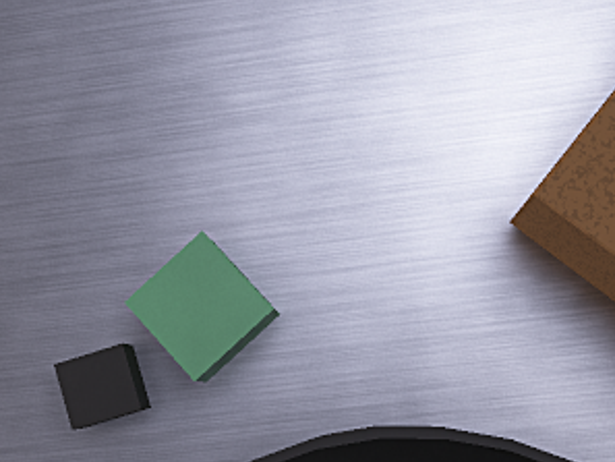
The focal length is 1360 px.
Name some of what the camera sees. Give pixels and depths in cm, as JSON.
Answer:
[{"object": "block", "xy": [102, 386], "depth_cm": 46.2}, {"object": "cube", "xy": [201, 307], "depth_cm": 44.9}]

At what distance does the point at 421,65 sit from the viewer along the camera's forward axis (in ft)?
1.611

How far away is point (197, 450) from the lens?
479 mm

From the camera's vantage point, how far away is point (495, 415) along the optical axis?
0.476 meters

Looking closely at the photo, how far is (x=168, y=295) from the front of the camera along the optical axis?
450 millimetres

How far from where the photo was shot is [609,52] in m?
0.489

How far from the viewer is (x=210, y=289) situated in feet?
1.476
